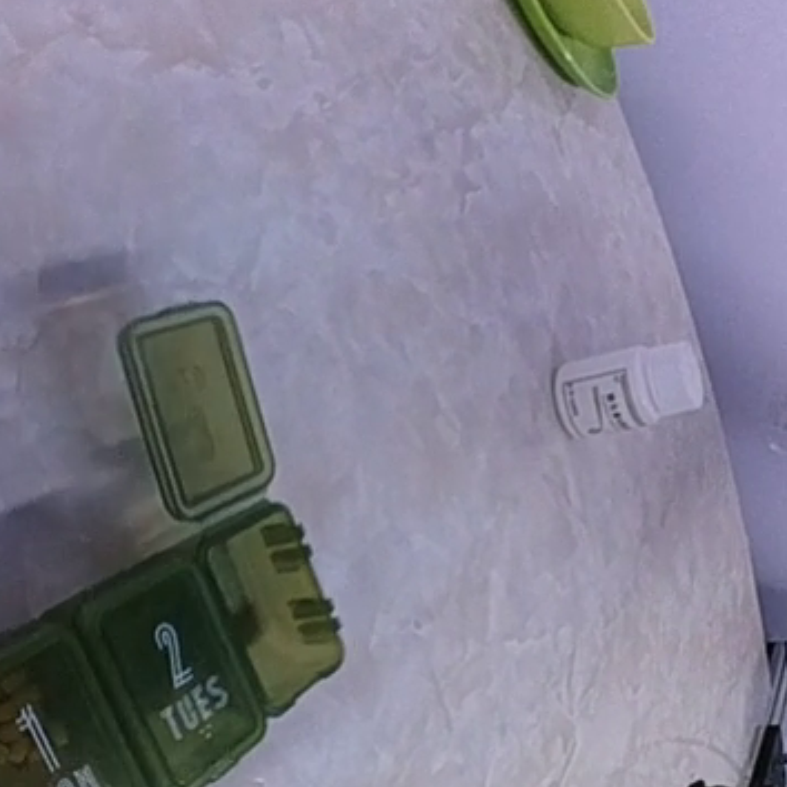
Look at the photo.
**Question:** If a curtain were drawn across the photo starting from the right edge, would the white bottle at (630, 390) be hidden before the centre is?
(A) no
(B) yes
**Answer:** B

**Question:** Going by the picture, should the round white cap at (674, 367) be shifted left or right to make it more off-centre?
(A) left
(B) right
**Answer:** B

